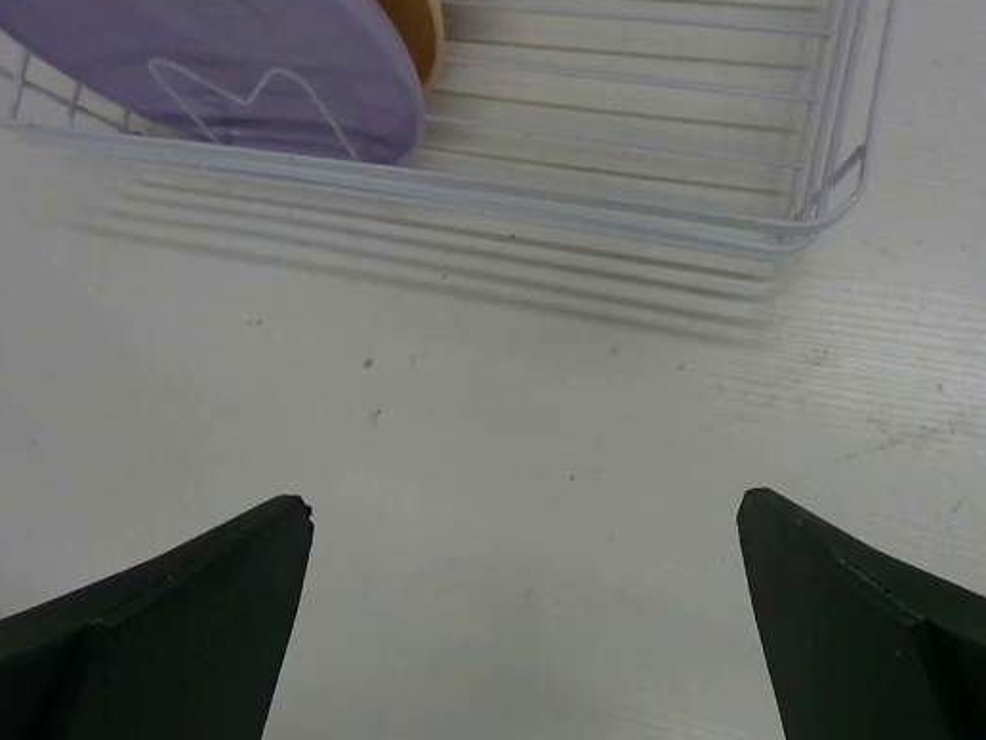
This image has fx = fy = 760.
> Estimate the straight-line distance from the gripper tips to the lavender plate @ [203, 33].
260 mm
